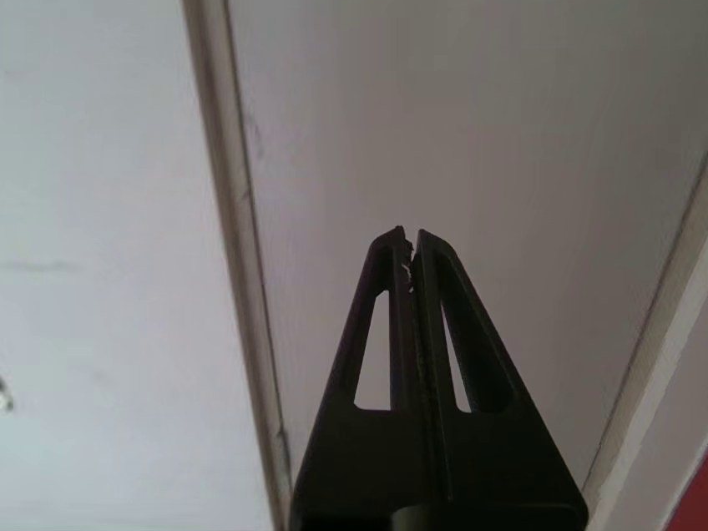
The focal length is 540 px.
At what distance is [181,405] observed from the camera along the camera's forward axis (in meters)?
0.817

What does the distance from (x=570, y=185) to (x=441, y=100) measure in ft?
0.575

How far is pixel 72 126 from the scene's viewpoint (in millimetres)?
595

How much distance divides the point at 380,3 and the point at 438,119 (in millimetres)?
130

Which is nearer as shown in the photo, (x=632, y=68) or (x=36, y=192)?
(x=632, y=68)

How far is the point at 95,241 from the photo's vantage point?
673 mm

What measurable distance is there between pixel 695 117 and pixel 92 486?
1061 mm

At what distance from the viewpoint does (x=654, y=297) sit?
66.5 centimetres

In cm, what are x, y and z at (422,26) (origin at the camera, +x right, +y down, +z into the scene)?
(6.8, -23.6, 53.5)

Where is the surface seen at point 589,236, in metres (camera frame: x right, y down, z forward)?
(0.277, -0.034, 0.632)

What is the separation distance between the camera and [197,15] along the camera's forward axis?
21.16 inches

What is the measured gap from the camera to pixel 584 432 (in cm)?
80.2

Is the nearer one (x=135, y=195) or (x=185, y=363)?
(x=135, y=195)

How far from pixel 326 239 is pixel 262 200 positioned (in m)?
0.091

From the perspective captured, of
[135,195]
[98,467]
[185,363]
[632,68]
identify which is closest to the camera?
[632,68]

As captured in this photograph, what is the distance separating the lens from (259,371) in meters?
0.804

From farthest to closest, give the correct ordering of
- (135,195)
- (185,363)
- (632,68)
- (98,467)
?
(98,467) > (185,363) > (135,195) > (632,68)

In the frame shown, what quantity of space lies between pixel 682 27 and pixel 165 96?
0.513 meters

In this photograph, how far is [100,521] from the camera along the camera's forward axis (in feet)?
3.337

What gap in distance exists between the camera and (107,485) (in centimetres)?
95.0

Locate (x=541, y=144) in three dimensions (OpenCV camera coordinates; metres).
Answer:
(0.202, -0.130, 0.583)

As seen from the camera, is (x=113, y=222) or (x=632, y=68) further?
(x=113, y=222)

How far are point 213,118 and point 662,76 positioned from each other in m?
0.464
